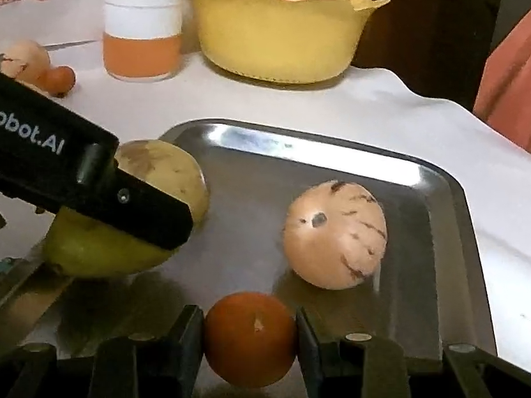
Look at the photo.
Relative to the large round yellow fruit near (86,249), is steering to the right a move away from or toward it? Answer: away from
If a robot sorting these two by position mixed up its rule and ordered them left-to-right instead of right-to-left, which comes first, the tan round fruit near (334,228) or the large round yellow fruit near (86,249)? Answer: the large round yellow fruit
